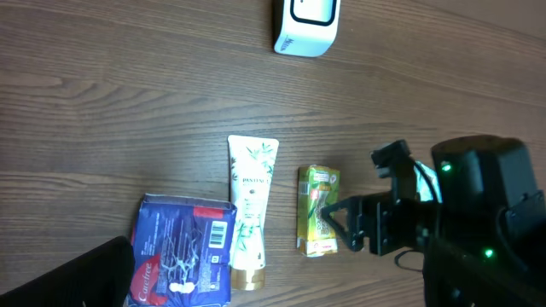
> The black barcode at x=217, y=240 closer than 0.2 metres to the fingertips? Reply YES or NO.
NO
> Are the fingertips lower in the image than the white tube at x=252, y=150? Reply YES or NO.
YES.
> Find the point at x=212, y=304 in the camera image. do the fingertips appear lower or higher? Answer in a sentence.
In the camera image, the fingertips appear higher than the point at x=212, y=304.
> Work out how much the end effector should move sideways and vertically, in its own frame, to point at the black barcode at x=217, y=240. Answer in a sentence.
The alignment correction needed for the black barcode at x=217, y=240 in the end effector's frame is 0.072 metres to the left and 0.178 metres down.
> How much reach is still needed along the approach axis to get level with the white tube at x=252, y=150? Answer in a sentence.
The approach-axis offset between the TCP and the white tube is 0.302 metres.
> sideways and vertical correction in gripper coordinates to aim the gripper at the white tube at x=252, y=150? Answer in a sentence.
The sideways and vertical offset from the gripper's axis to the white tube at x=252, y=150 is 0.032 metres to the left and 0.104 metres down.
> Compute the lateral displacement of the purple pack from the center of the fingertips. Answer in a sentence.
To be in line with the purple pack, the fingertips should slide 0.110 metres to the left.
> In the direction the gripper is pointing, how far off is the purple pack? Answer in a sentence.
The forward distance from the fingertips along the gripper's axis to the purple pack is 0.188 metres.
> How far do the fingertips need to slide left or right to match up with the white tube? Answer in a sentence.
Measured left/right from the fingertips, the white tube sits 0.032 metres to the left.
